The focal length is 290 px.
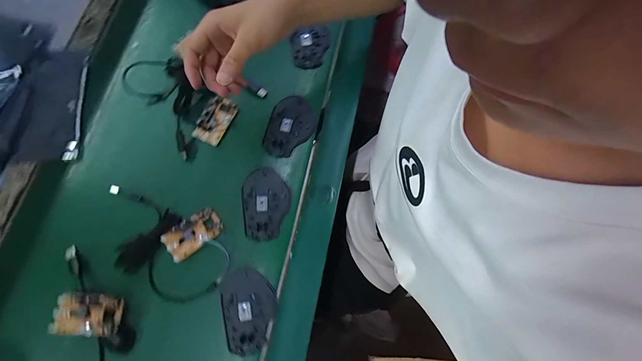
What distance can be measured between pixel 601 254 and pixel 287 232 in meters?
0.354

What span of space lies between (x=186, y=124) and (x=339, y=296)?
452mm

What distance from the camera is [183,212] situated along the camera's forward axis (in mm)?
435

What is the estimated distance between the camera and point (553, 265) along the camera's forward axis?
0.523 ft

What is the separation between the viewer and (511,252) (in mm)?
180

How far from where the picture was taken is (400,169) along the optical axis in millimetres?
319

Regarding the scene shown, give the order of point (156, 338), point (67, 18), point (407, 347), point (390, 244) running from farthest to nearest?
point (407, 347), point (67, 18), point (390, 244), point (156, 338)

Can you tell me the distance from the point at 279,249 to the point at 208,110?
0.254 m

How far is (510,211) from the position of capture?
180 mm

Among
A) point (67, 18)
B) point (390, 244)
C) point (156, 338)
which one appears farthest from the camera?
point (67, 18)

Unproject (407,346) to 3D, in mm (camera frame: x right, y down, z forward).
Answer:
(304, 583, 1015)

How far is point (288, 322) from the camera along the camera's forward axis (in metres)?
0.407

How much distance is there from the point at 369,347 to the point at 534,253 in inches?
39.35

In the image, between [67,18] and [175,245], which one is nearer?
[175,245]

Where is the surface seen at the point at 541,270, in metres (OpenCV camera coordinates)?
(0.126, 0.052, 0.164)

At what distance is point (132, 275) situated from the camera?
0.409 m

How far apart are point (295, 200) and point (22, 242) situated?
409mm

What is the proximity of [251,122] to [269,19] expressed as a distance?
17.9 centimetres

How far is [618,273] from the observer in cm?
13.9

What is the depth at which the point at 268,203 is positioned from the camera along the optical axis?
1.463 feet

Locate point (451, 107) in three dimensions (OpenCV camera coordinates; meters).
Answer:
(0.111, -0.062, 0.244)

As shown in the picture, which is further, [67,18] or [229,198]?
[67,18]

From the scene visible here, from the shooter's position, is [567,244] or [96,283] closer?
[567,244]
